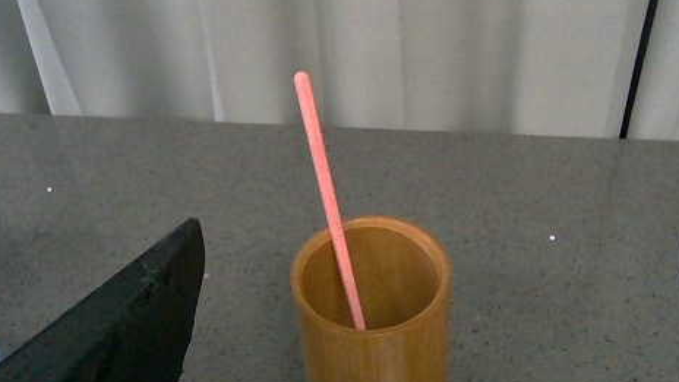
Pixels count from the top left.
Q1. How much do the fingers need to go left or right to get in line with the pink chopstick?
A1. Left by 38 mm

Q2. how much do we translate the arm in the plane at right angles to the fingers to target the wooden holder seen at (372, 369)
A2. Left by 14 mm / down by 169 mm

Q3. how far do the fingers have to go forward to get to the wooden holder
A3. 94 mm

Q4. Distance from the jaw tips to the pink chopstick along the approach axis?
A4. 164 mm

